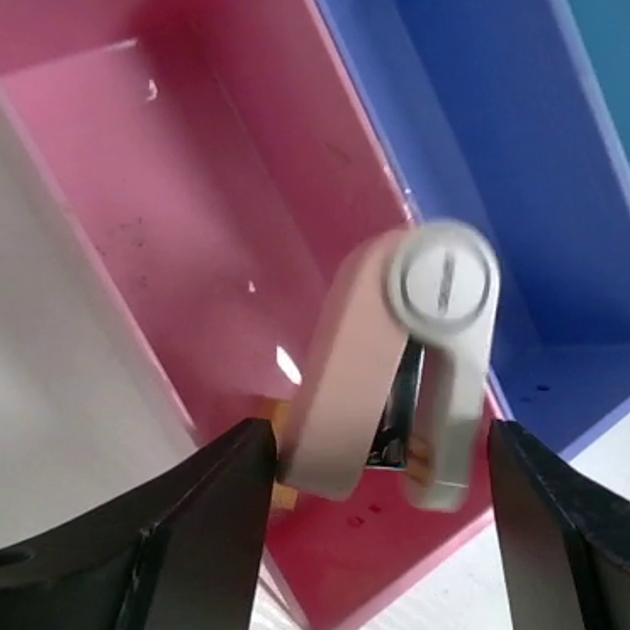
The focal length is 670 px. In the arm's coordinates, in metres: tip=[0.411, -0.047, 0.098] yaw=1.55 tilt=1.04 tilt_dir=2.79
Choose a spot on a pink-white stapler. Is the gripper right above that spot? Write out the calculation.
Pink-white stapler: at (394, 372)
Going straight down, the gripper lands at: (379, 433)
Gap right in the picture ≈ -0.006 m, after correcting for the viewing angle (in raw pixels, the point is right of the landing spot)
Gap up in the picture ≈ 0.013 m
Picture right, in the arm's axes = (cos(yaw), sin(yaw)) = (cos(1.55), sin(1.55)) = (0.021, 1.000)
Picture up, in the arm's axes = (-sin(yaw), cos(yaw)) = (-1.000, 0.021)
Move = gap right × picture right + gap up × picture up = -0.006 × (0.021, 1.000) + 0.013 × (-1.000, 0.021) = (-0.013, -0.006) m
Target = tip + move = (0.411, -0.047) + (-0.013, -0.006) = (0.398, -0.053) m
Length of the move = √((-0.013)² + (-0.006)²) = 0.014 m
Lined up (within 0.02 m)? 0.014 < 0.02, so yes
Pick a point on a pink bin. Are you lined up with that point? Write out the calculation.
Pink bin: at (172, 92)
Going straight down, the gripper lands at: (379, 433)
Gap right in the picture ≈ -0.035 m
Gap up in the picture ≈ 0.104 m
Picture right, in the arm's axes = (cos(yaw), sin(yaw)) = (cos(1.55), sin(1.55)) = (0.021, 1.000)
Picture up, in the arm's axes = (-sin(yaw), cos(yaw)) = (-1.000, 0.021)
Move = gap right × picture right + gap up × picture up = -0.035 × (0.021, 1.000) + 0.104 × (-1.000, 0.021) = (-0.105, -0.033) m
Target = tip + move = (0.411, -0.047) + (-0.105, -0.033) = (0.306, -0.080) m
Length of the move = √((-0.105)² + (-0.033)²) = 0.110 m
Lined up (within 0.02 m)? 0.110 ≥ 0.02, so no
